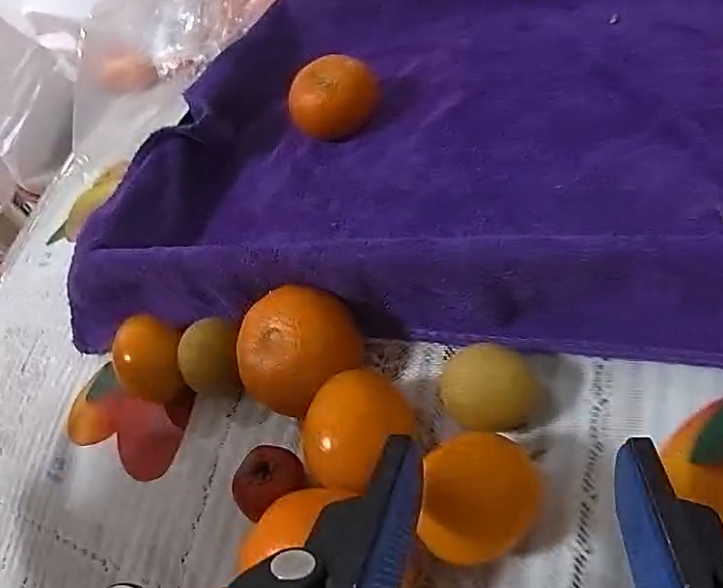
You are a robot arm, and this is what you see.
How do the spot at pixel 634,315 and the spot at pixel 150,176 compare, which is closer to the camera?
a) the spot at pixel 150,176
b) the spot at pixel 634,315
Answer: b) the spot at pixel 634,315
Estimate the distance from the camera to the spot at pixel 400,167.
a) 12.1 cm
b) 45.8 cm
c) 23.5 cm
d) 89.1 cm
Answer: c) 23.5 cm
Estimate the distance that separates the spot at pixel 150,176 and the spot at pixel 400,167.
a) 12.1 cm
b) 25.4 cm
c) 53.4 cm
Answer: a) 12.1 cm
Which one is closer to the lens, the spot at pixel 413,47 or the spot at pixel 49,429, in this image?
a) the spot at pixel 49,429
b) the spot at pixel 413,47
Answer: a) the spot at pixel 49,429
